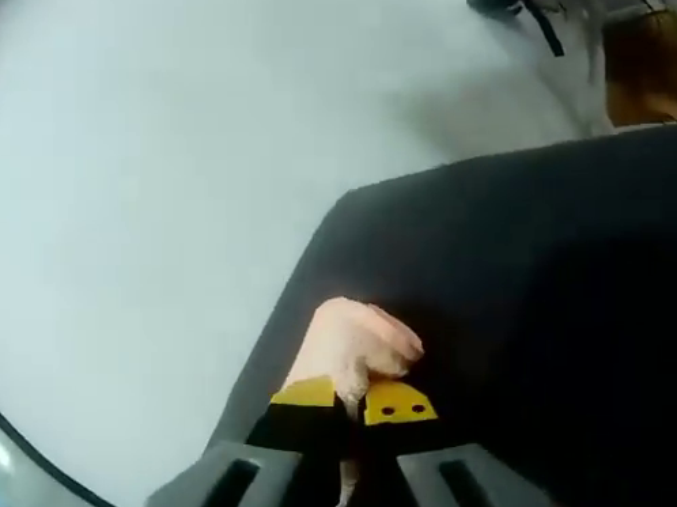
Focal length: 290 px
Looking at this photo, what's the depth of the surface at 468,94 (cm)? 52.4 centimeters
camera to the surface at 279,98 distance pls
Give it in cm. 43.3 centimeters
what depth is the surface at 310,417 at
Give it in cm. 8.1 centimeters
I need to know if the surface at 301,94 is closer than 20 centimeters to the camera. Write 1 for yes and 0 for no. 0
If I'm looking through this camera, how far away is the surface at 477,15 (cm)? 48.5 centimeters
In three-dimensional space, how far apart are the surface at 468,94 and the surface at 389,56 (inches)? 8.2 inches
